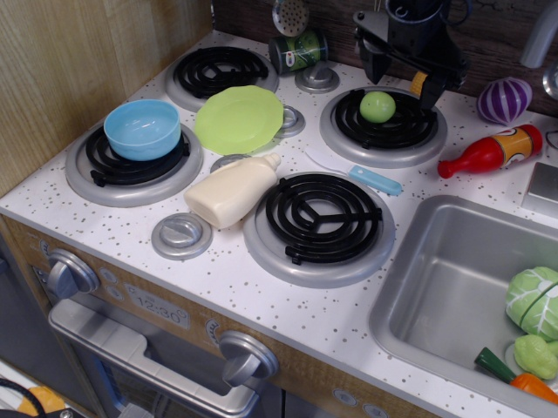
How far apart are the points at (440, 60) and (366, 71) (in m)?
0.084
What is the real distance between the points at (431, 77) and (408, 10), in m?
0.073
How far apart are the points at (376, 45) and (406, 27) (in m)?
0.071
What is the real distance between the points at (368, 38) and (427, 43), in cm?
5.2
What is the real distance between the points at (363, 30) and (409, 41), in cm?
5.9
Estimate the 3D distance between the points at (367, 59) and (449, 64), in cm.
7.6
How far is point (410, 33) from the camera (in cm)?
39.7
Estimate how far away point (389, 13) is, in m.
0.383
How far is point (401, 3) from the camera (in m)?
0.375
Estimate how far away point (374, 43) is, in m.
0.448
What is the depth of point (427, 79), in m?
0.432
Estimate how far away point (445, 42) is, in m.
0.419
